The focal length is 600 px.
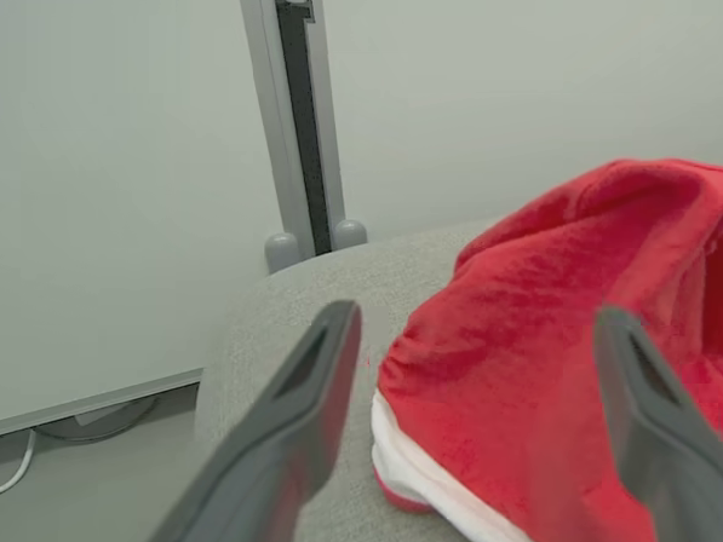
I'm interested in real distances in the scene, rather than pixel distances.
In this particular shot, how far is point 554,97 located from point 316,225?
13.20 inches

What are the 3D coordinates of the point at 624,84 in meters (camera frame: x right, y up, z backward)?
(0.338, 0.246, -0.722)

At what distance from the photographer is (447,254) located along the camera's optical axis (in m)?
0.419

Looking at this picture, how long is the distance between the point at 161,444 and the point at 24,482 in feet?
0.503

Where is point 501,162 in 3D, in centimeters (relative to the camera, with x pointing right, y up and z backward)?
(18.0, 14.1, -74.6)

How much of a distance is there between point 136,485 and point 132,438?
0.080m

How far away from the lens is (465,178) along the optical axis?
74.6cm

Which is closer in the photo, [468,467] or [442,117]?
[468,467]

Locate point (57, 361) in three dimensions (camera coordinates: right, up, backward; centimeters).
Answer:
(-33.9, -10.3, -73.4)

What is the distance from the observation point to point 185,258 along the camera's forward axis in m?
0.712

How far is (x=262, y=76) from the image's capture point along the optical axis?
636mm

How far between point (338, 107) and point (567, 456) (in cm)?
54.9

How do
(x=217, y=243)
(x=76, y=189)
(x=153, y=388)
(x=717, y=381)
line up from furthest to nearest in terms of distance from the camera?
(x=153, y=388), (x=217, y=243), (x=76, y=189), (x=717, y=381)

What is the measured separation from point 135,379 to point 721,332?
70.7 centimetres

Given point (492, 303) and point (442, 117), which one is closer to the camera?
point (492, 303)

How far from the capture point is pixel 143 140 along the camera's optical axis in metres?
0.639

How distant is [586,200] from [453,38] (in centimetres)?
52.0

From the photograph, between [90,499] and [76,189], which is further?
[90,499]

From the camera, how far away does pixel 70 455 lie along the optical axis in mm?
797

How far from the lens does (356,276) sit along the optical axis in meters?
0.412

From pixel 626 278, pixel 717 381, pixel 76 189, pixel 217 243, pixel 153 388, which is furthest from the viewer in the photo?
pixel 153 388

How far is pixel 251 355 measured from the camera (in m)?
0.371

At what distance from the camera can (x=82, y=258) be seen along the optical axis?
0.683 m
